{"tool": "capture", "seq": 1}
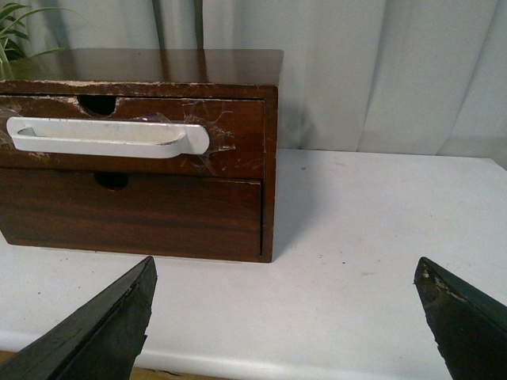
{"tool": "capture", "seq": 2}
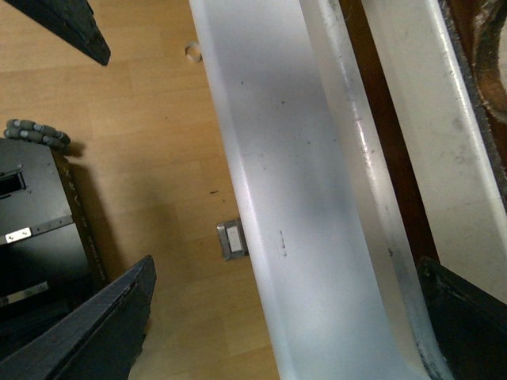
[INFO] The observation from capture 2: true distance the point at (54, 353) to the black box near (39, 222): 82.5 centimetres
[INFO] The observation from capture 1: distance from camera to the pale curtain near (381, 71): 54.6 centimetres
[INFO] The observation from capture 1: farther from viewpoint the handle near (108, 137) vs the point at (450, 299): The handle near (108, 137)
